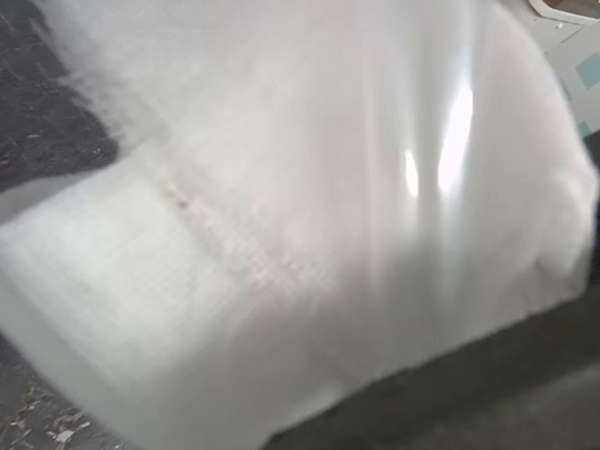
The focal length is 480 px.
Tell me whether pixel (13,370) is closer to the camera than pixel (29,72).
Yes
camera to pixel (15,98) distance pls
Use millimetres.
250 mm
Camera distance of pixel (37,51) in millimetres?
264 mm
